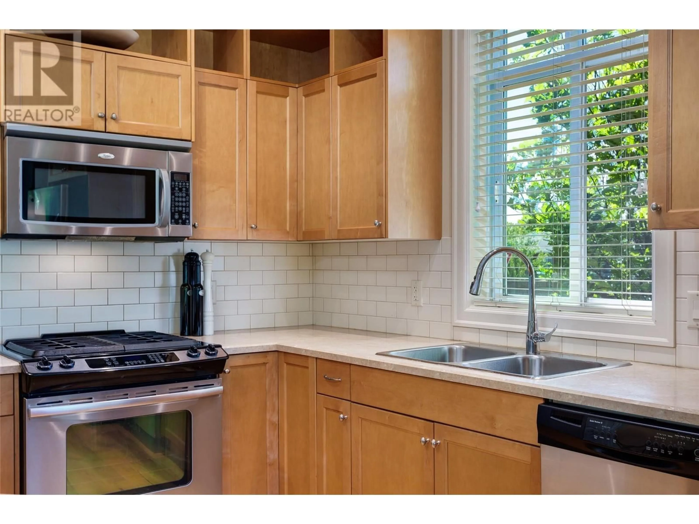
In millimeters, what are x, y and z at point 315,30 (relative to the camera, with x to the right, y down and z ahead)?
(-182, -1227, 3518)

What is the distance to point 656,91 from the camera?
1.98 metres

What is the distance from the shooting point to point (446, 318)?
308 cm

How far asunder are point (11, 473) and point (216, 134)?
168 cm

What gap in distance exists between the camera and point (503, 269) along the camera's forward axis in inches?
116

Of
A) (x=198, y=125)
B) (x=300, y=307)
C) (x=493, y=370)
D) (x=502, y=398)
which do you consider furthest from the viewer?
(x=300, y=307)

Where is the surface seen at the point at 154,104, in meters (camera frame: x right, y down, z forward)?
(-0.86, -0.69, 2.92)

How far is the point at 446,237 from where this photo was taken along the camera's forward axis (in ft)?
10.1

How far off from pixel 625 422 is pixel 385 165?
1541 millimetres

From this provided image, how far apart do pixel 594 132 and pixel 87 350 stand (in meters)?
2.14

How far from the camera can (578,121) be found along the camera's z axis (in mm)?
2641

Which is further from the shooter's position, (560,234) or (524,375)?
(560,234)

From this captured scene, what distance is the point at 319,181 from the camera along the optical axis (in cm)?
328

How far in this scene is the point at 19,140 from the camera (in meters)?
2.61

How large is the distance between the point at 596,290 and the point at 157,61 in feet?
6.84

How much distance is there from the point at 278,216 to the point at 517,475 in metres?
1.83

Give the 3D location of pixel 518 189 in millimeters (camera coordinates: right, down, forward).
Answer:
(728, -312, 2857)

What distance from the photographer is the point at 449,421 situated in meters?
2.24

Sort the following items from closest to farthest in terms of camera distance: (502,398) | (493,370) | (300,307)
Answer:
(502,398)
(493,370)
(300,307)

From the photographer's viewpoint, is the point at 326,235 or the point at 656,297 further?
the point at 326,235

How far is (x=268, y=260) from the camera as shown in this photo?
371cm

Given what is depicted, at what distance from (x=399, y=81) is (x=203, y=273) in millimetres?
1337

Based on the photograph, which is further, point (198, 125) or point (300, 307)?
point (300, 307)
